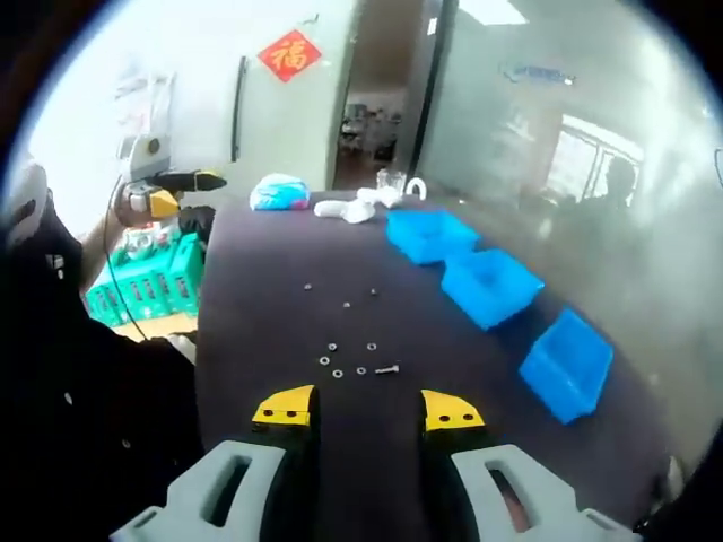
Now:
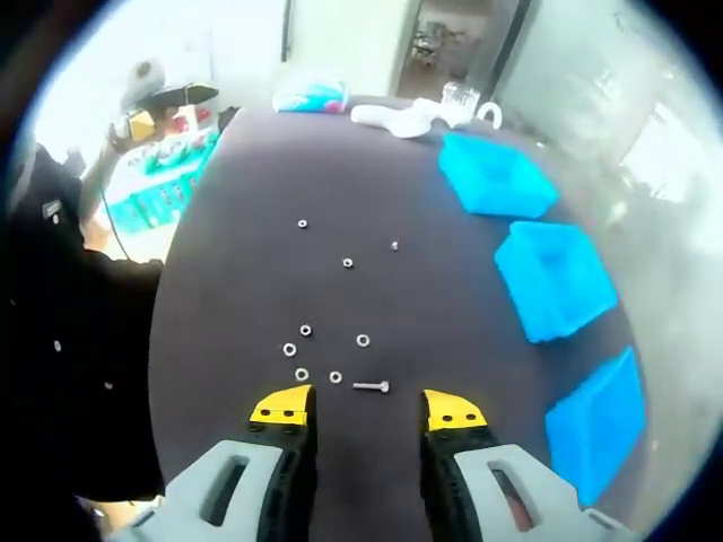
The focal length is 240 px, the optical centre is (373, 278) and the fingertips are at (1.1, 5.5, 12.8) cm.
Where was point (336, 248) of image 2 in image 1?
[334, 299]
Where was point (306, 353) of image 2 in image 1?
[336, 361]
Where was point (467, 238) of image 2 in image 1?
[420, 280]
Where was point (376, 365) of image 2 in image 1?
[385, 359]
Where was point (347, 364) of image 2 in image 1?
[366, 361]
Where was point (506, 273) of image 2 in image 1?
[453, 294]
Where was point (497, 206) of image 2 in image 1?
[436, 254]
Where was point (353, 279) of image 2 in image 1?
[353, 315]
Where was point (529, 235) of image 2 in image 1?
[462, 264]
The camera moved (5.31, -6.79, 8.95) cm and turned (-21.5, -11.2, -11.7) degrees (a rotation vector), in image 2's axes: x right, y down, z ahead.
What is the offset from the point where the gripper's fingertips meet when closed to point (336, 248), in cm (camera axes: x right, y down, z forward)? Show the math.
In image 1: (334, 299)
Lens distortion: small
With the camera's turn undone = (334, 299) rotated by (21.5, 11.2, 11.7) degrees = (387, 204)
Disparity in x = 387 - 336 = 51 px
Pixels from centre = 387 - 373 = 14 px
Depth = (focal length * move right - pixels from centre * move ahead) / disparity = (240 * 5.31 - 14 * 8.95) / 51 = (1274.4 - 125.3) / 51 = 1149.1 / 51 = 22.5 cm
Right of the camera = (x - centre x) * depth / focal length = (336 - 373) * 22.5 / 240 = -3.5 cm
Down from the camera = (y - centre y) * depth / focal length = (248 - 278) * 22.5 / 240 = -2.8 cm
From the fingertips = (right, down, depth) - fingertips = (-3.5, -2.8, 22.5) - (1.1, 5.5, 12.8) = (-4.6, -8.3, 9.7) cm
If I closed now, would that point be between the fingertips? no
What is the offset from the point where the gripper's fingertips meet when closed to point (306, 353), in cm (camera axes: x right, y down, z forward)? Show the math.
In image 1: (336, 361)
Lens distortion: small
With the camera's turn undone = (336, 361) rotated by (21.5, 11.2, 11.7) degrees = (378, 264)
Disparity in y = 264 - 353 = -89 px
Pixels from centre = 264 - 278 = -14 px
Depth = (focal length * move down - pixels from centre * move ahead) / disparity = (240 * (-6.79) - (-14) * 8.95) / (-89) = (-1629.6 - (-125.3)) / (-89) = -1504.3 / (-89) = 16.9 cm
Right of the camera ≈ -5.0 cm
Down from the camera ≈ 5.7 cm
From the fingertips = (right, down, depth) - fingertips = (-5.0, 5.7, 16.9) - (1.1, 5.5, 12.8) = (-6.1, 0.2, 4.1) cm
If I closed now, would that point be between the fingertips? no
